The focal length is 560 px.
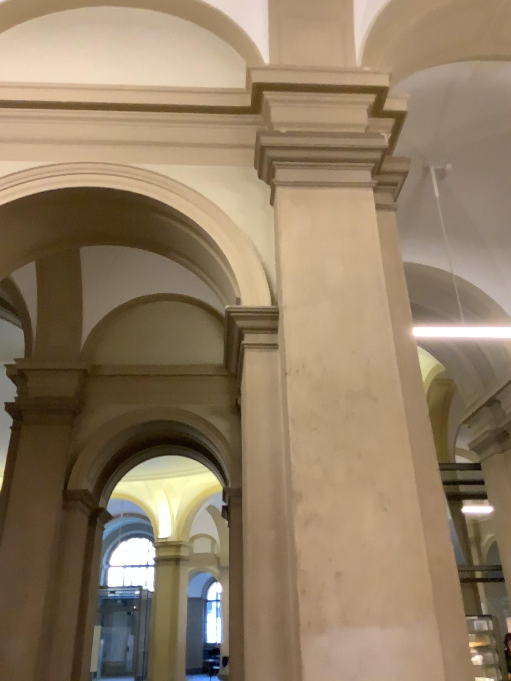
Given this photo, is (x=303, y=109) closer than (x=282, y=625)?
No

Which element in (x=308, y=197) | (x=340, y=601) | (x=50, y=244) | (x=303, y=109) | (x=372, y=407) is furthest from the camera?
(x=50, y=244)

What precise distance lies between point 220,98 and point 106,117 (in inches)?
28.6

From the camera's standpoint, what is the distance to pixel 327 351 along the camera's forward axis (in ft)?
8.69

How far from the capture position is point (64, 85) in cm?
350

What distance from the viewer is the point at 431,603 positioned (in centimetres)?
232

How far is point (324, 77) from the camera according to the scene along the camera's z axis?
11.1 feet

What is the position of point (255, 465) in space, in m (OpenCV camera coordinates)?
(0.01, 0.61, 2.59)

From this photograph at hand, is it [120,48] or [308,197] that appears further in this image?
[120,48]

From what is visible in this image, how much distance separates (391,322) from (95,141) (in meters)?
2.12

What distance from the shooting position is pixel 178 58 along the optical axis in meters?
3.88

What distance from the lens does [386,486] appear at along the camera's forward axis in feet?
7.80

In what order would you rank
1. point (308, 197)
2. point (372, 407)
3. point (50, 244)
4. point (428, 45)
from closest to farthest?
1. point (372, 407)
2. point (308, 197)
3. point (50, 244)
4. point (428, 45)

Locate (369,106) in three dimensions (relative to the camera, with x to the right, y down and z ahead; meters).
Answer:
(0.72, -1.42, 3.49)

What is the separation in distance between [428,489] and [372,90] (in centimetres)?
242

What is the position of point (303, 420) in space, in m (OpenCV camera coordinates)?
(0.22, 0.39, 2.49)

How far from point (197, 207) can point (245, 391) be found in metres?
1.16

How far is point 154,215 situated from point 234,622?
2.25 m

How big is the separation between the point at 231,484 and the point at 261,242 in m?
1.35

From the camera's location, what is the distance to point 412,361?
9.20 feet

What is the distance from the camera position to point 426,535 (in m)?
2.46

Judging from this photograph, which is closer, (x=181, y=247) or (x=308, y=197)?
(x=308, y=197)

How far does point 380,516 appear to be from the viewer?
7.61 feet
